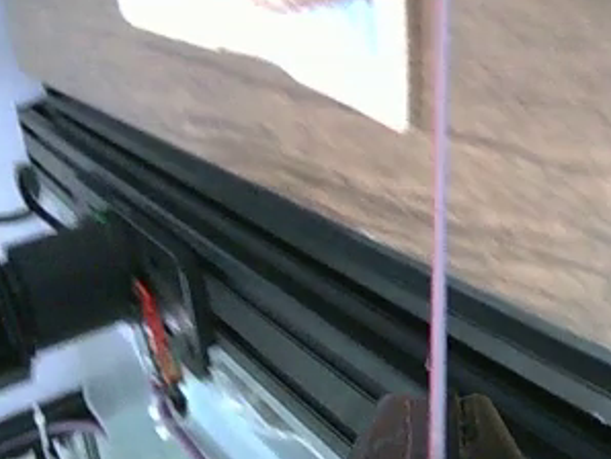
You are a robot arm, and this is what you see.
How much distance lies between the point at x=476, y=121 and the point at x=275, y=306, point to point in inches? Format: JSON

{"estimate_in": 6.5}

How far from the camera would you say the point at x=275, y=306 is in inches? Format: JSON

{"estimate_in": 13.1}

Checking: how far is the point at x=476, y=121 from my camera right now in inches? Format: JSON

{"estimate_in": 7.4}

For this image, determine the depth of the point at x=324, y=427. Report lengths in inches. Format: JSON

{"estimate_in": 12.6}

i need the depth for the point at x=400, y=187
Report lengths in inches. Format: JSON

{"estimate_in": 8.9}

I'd like the distance from the camera to the point at x=324, y=451. Report lengths in inches. Format: JSON

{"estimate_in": 12.9}

From where this photo was taken, how far away is the point at x=390, y=7 in inches? Format: JSON

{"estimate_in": 7.8}

What's the camera's distance to the point at x=236, y=267 in inches? Format: JSON

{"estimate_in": 13.9}

